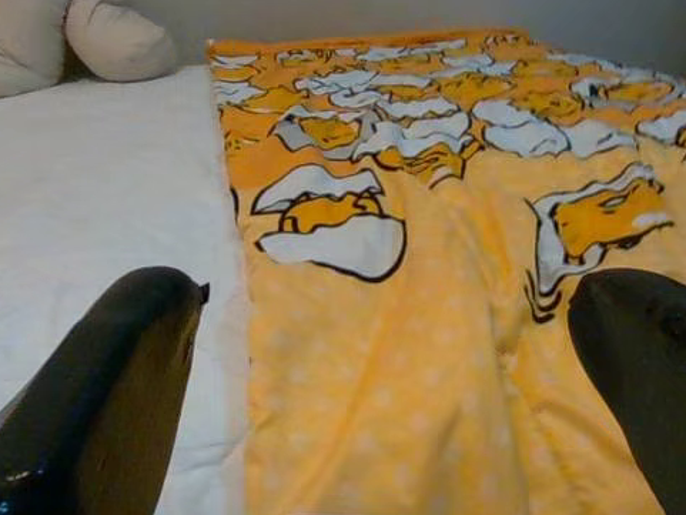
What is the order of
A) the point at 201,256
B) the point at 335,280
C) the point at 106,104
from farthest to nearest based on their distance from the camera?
the point at 106,104 > the point at 201,256 > the point at 335,280

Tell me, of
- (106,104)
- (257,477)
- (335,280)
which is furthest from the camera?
(106,104)

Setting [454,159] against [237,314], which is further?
[454,159]

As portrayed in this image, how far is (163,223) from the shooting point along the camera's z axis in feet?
1.925

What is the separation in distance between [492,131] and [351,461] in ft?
1.818

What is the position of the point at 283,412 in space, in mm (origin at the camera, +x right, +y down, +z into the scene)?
(-35, 91, 341)

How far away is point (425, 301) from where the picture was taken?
412 mm

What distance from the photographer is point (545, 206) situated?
541mm

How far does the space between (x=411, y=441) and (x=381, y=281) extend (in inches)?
5.54

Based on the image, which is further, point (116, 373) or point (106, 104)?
point (106, 104)

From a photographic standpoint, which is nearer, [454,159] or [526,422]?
[526,422]

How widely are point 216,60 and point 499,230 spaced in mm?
966

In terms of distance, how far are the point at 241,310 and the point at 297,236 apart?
98 millimetres

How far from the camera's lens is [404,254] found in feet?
1.539

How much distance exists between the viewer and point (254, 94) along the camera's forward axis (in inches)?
38.98

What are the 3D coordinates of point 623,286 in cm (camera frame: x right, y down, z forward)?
(4.4, 0.4, 9.0)

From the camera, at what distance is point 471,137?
2.446 ft

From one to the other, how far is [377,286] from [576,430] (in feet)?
0.543

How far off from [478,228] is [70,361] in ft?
1.485

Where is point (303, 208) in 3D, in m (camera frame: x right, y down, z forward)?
(-0.039, -0.048, 0.566)

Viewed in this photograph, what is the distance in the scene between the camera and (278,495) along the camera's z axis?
310 millimetres

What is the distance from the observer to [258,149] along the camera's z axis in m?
0.721

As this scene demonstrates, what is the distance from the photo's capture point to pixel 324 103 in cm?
92.7
